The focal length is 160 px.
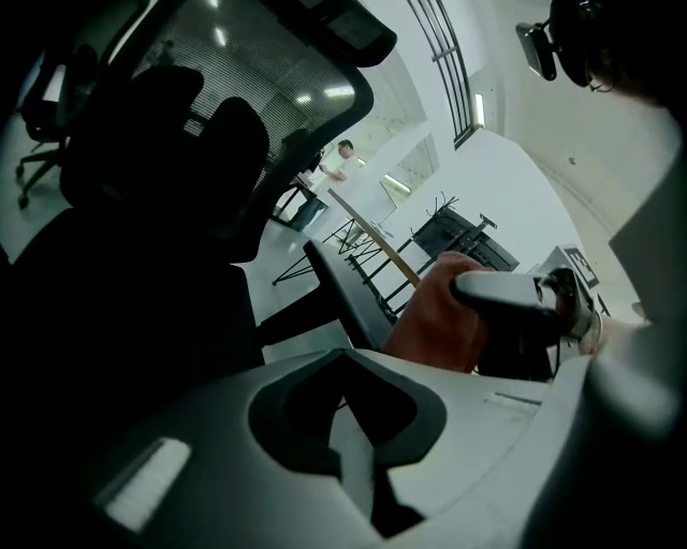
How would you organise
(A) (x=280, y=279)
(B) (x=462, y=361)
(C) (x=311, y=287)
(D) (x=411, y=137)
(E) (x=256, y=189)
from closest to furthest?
1. (B) (x=462, y=361)
2. (E) (x=256, y=189)
3. (A) (x=280, y=279)
4. (C) (x=311, y=287)
5. (D) (x=411, y=137)

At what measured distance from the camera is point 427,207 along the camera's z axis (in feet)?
7.311

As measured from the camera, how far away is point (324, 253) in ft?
0.789

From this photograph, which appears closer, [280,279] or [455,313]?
[455,313]

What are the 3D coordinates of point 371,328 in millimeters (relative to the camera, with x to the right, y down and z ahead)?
(33, 63, 174)

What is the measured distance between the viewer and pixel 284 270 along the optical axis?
1306 mm

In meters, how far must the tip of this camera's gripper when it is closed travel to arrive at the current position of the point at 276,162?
0.344

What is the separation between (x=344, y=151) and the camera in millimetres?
1782

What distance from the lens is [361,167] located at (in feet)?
6.210

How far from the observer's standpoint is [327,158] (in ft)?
10.350

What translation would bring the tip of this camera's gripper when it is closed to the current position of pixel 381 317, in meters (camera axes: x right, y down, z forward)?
(0.046, 0.010, 0.107)

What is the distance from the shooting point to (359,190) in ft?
6.512

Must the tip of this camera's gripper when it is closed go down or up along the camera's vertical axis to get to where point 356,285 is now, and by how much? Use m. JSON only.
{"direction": "up", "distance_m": 0.033}

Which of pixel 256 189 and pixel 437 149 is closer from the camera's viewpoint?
pixel 256 189

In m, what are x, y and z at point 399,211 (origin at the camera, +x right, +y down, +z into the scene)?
(0.938, -1.001, 2.495)

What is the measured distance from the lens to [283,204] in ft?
7.673

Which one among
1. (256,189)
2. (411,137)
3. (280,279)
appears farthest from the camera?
(411,137)

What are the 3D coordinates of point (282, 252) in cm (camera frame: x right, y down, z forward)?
(-57.1, -18.9, 148.3)

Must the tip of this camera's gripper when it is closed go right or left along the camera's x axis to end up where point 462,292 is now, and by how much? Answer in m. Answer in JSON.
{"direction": "right", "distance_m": 0.091}

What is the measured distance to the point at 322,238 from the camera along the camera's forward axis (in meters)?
2.273

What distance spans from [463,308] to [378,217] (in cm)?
338.3

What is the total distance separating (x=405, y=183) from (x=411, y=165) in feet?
2.773

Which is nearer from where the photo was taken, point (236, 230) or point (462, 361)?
point (462, 361)

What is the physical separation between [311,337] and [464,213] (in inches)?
95.98

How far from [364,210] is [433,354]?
3.140m

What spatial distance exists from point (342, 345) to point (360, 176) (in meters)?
1.964

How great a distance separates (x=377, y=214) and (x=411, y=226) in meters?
1.046
